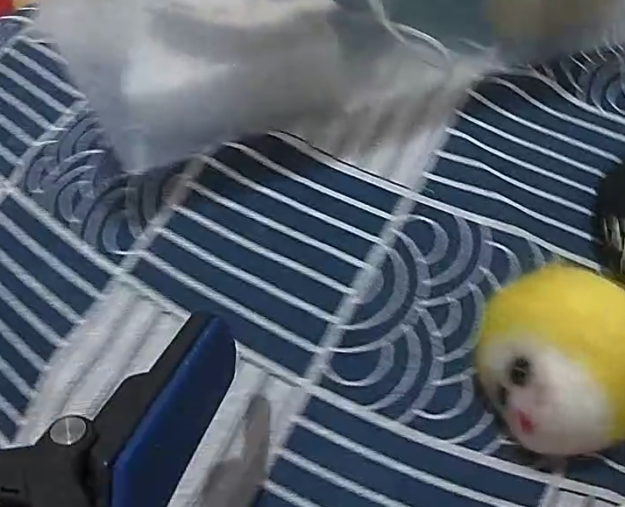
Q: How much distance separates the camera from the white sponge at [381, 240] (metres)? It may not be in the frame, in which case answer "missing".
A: missing
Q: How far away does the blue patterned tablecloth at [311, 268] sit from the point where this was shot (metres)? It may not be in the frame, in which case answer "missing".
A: 0.171 meters.
